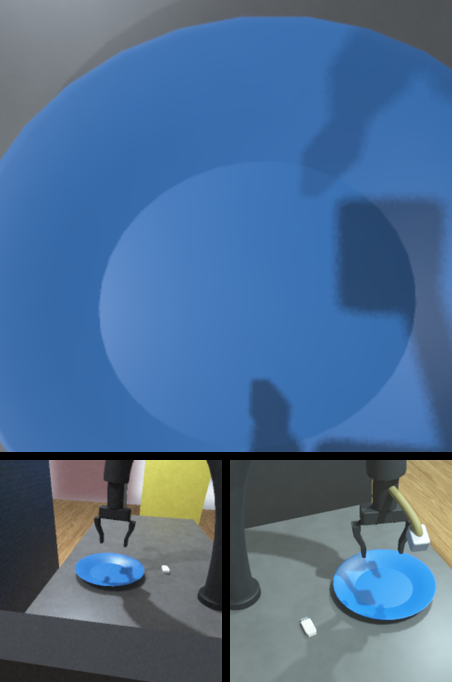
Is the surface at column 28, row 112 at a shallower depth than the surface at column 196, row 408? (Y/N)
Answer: Y
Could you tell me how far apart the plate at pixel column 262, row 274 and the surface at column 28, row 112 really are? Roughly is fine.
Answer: 10 cm
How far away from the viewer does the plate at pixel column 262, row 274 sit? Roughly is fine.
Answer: 20 cm
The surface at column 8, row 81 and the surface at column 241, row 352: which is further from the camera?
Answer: The surface at column 241, row 352
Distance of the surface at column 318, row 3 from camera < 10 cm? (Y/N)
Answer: N
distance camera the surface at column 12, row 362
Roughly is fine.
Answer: 19 cm
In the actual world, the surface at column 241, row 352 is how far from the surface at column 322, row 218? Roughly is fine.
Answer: 6 cm
